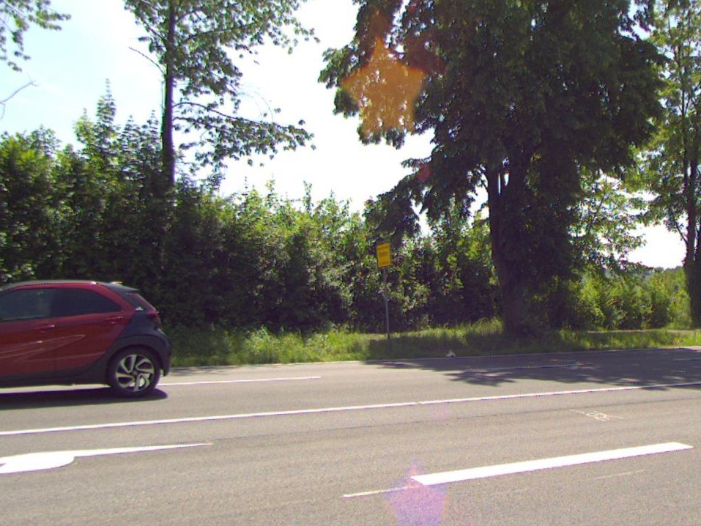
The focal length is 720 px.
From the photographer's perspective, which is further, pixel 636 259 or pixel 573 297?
pixel 573 297

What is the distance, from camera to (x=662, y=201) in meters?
34.2

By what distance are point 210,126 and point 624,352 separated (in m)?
13.1

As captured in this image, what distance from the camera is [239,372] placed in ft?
41.7

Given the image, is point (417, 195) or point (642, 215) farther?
point (642, 215)

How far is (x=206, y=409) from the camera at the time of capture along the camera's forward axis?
8540 millimetres

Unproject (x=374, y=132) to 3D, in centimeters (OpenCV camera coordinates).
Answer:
(85, -413, 2403)

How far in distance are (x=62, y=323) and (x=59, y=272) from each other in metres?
10.3

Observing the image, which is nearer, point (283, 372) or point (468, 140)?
point (283, 372)

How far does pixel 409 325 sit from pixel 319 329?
4.43 meters

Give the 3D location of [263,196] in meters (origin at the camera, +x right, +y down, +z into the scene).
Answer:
(-2.98, -2.22, 25.80)

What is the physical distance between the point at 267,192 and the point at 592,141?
11.4 meters

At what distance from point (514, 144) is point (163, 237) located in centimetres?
1034

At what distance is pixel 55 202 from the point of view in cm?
1962

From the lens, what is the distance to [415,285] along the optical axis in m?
26.1

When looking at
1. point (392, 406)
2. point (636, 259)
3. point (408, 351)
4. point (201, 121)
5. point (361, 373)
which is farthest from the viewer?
point (636, 259)

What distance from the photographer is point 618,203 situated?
30982 millimetres

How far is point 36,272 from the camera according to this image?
755 inches

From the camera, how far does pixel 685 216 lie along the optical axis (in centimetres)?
3538

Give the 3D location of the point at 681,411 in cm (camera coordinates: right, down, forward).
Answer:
(394, 169, 817)

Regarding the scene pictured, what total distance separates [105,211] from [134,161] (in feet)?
7.90

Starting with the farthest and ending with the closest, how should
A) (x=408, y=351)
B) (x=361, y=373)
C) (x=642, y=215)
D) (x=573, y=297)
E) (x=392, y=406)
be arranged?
(x=573, y=297), (x=642, y=215), (x=408, y=351), (x=361, y=373), (x=392, y=406)

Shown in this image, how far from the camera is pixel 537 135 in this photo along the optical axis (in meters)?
20.2
